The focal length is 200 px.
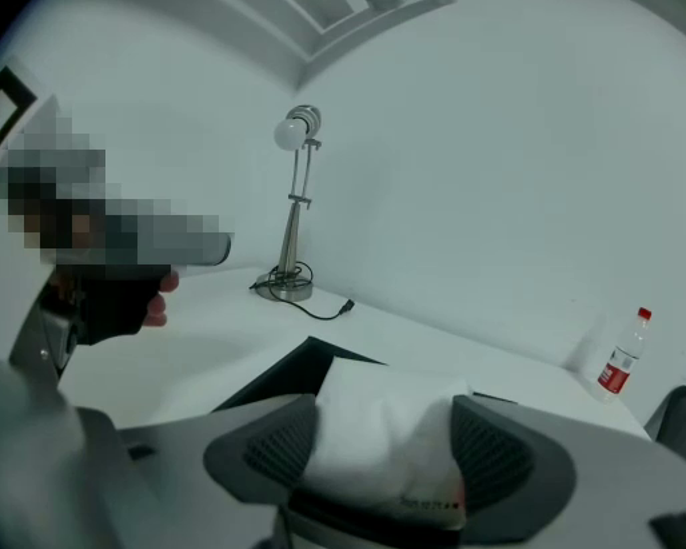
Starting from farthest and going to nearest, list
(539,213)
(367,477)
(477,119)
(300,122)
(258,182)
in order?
1. (258,182)
2. (477,119)
3. (539,213)
4. (300,122)
5. (367,477)

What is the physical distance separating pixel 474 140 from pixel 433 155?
0.11 metres

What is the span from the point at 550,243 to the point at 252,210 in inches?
34.75

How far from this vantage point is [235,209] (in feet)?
2.12

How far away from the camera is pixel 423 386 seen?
0.281ft

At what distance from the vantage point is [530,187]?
0.32 metres

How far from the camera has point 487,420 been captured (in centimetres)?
4.8

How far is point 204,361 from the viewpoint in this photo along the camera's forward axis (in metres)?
0.25

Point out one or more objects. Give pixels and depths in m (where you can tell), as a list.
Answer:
- water bottle [622,351]
- black open container [275,372]: 0.136 m
- white tissue pack [381,425]: 0.076 m

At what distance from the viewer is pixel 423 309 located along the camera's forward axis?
48.2 cm

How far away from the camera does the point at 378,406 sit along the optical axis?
84 mm

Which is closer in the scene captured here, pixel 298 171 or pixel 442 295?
pixel 442 295

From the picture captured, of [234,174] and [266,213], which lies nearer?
[234,174]

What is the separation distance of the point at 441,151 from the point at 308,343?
51.8 cm

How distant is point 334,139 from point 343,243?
1.082 ft

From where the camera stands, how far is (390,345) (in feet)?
1.19

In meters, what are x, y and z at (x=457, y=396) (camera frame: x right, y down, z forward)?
(0.052, 0.057, 0.075)

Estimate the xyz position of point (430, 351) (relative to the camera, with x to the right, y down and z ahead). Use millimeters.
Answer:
(169, 151, 350)
